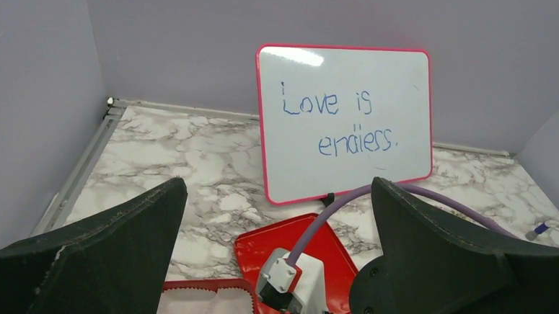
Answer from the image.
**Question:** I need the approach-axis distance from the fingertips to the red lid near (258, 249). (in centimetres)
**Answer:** 12.4 cm

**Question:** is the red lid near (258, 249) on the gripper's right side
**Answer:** No

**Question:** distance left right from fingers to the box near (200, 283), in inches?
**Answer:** Left by 4.9 in

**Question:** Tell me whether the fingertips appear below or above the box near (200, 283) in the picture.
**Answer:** Above

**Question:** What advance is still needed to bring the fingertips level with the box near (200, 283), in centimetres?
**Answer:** 5.4 cm

